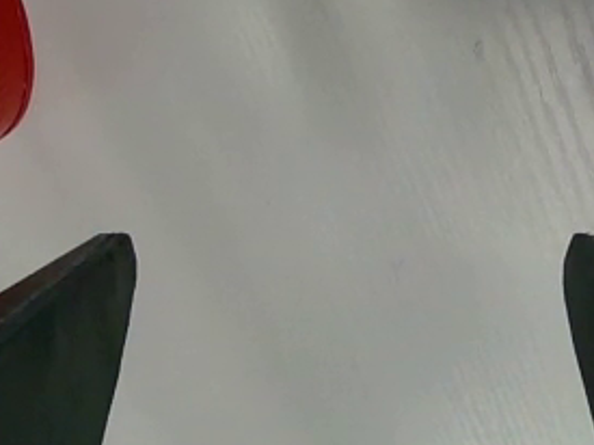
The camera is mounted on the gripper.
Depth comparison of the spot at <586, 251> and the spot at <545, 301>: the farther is the spot at <545, 301>.
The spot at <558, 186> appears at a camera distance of 7in.
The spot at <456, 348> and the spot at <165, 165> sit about 4in from each other.
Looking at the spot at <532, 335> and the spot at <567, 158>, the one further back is the spot at <532, 335>.
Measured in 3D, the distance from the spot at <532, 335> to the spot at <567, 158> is 2in.
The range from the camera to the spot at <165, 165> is 10in.
